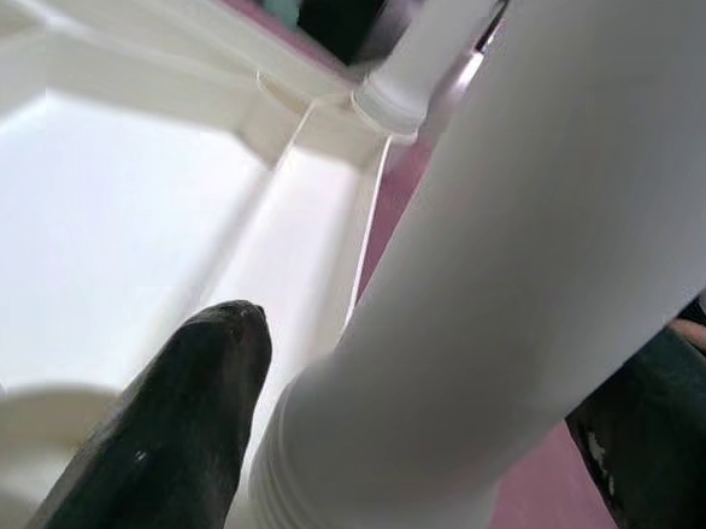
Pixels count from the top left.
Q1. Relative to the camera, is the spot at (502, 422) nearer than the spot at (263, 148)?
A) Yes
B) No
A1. A

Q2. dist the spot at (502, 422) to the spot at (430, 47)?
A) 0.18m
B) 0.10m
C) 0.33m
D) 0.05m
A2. C

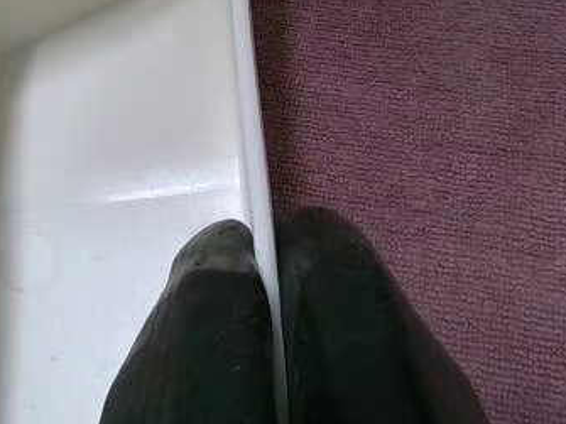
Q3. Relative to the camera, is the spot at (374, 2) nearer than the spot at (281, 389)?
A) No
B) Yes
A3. A

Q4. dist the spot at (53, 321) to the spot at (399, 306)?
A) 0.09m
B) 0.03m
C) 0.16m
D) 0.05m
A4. A

